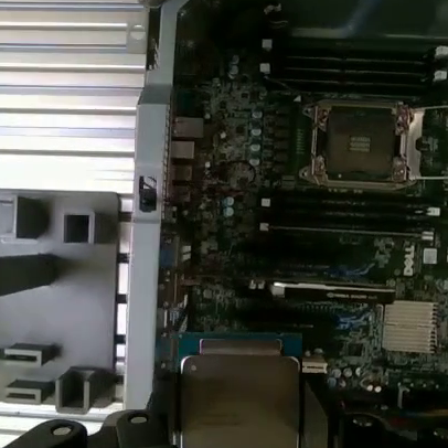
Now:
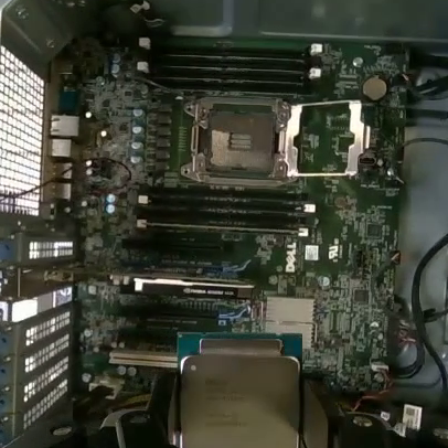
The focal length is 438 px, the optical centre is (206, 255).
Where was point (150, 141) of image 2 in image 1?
[267, 144]
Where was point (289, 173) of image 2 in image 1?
[410, 177]
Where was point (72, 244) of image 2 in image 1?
[190, 247]
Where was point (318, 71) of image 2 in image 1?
[444, 73]
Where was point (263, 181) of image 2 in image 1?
[382, 184]
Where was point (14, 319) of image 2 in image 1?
[171, 325]
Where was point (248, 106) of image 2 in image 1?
[368, 108]
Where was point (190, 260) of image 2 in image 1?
[307, 264]
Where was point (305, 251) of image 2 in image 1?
[423, 254]
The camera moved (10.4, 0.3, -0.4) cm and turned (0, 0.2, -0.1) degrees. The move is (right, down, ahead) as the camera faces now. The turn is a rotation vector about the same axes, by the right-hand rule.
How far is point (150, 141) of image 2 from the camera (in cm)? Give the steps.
In image 1: (267, 144)
Lens distortion: small
With the camera's turn undone = (267, 144) rotated by (0, -0.2, 0.1) degrees = (266, 144)
Shift in x = 266 - 150 = 116 px
Pixels from centre = 266 - 206 = 60 px
Depth = (focal length · move right - pixels from centre · move ahead) / shift = (438 · 10.4 - 60 · (-0.4)) / 116 = (4555.2 - (-24)) / 116 = 4579.2 / 116 = 39.5 cm
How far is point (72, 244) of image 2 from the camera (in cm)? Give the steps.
In image 1: (190, 247)
Lens distortion: small
With the camera's turn undone = (190, 247) rotated by (0, -0.2, 0.1) degrees = (188, 247)
Shift in x = 188 - 72 = 116 px
Pixels from centre = 188 - 206 = -18 px
Depth = (focal length · move right - pixels from centre · move ahead) / shift = (438 · 10.4 - (-18) · (-0.4)) / 116 = (4555.2 - 7.2) / 116 = 4548 / 116 = 39.2 cm
